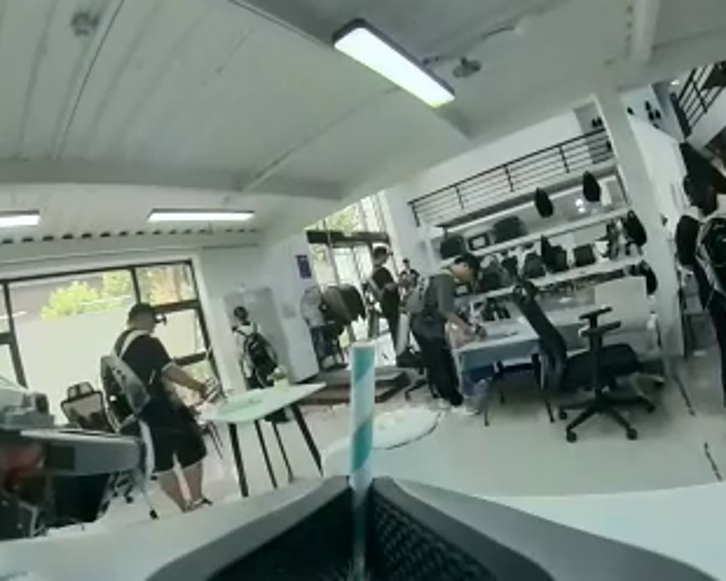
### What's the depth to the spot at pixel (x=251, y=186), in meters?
3.562 m

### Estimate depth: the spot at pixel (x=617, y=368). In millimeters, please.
1884 mm

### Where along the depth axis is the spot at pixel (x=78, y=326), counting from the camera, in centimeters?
386.8 cm

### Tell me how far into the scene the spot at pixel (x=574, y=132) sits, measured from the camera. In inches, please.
290.0 in

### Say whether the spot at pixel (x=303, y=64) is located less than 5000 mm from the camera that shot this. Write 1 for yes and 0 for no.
1

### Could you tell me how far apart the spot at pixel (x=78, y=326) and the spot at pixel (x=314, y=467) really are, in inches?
144.2 in

